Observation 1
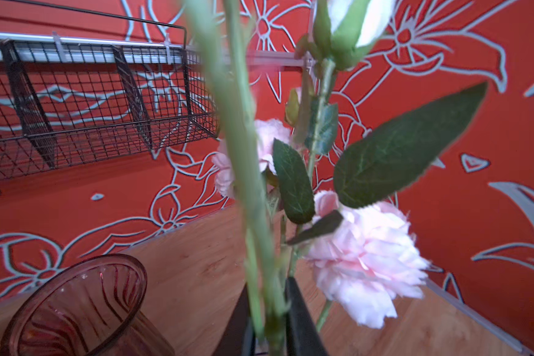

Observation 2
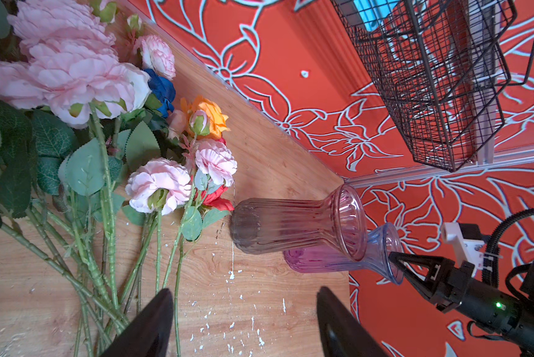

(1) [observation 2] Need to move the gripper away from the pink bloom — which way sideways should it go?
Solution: Right.
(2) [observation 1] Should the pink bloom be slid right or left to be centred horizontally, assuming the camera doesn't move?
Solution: Left.
